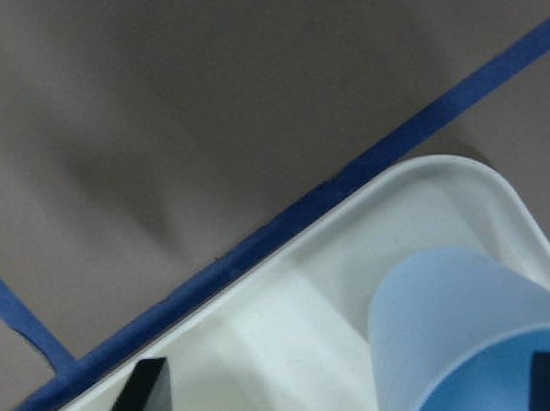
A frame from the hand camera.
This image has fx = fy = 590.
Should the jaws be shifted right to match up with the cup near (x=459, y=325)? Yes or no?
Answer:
Yes.
